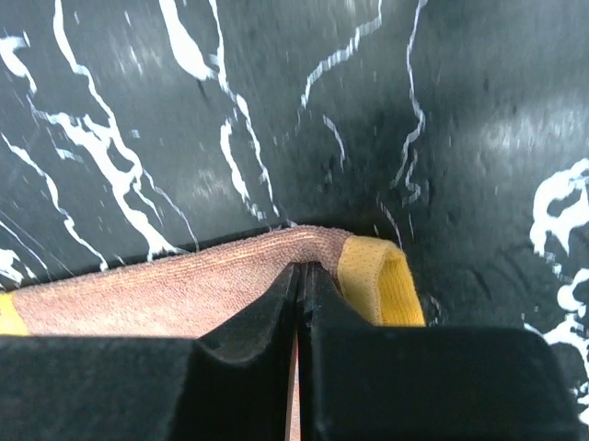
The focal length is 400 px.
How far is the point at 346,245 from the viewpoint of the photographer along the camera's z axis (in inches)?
5.24

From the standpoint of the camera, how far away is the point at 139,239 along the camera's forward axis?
173 mm

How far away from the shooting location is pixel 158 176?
0.503 feet

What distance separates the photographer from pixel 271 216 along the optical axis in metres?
0.146

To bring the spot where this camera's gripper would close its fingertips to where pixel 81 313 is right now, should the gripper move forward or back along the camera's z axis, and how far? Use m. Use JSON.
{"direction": "forward", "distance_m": 0.052}

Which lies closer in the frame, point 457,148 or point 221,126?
point 457,148

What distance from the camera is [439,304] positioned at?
0.142 m

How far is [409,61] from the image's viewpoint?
0.352 ft

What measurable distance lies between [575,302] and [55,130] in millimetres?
197

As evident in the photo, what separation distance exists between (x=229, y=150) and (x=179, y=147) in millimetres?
19

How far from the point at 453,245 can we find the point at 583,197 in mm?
40

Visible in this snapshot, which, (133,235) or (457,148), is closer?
(457,148)

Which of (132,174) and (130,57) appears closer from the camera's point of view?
(130,57)

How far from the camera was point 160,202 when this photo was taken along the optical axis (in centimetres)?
15.9

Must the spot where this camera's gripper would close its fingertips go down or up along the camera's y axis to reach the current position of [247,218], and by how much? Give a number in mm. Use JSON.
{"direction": "up", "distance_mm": 20}

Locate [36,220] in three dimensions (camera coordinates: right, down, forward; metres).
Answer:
(-0.116, 0.000, 0.187)

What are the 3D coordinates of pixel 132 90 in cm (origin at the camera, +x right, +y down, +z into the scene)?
(-5.4, -4.4, 13.9)

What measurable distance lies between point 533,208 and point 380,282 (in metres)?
0.052

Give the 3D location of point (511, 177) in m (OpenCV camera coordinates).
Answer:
(0.064, -0.013, 0.113)

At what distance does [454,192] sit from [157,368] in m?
0.109

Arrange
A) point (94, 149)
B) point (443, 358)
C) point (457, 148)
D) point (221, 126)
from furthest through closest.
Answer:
point (94, 149)
point (221, 126)
point (457, 148)
point (443, 358)

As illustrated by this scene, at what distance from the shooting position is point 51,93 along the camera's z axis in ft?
0.490

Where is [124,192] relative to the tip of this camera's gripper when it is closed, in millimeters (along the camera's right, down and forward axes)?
(-69, -30, 13)

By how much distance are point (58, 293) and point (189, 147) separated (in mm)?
115

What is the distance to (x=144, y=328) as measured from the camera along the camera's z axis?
0.631ft

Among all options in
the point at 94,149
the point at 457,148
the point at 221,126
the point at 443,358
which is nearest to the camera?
the point at 443,358

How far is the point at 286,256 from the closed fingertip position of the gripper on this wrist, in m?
0.008
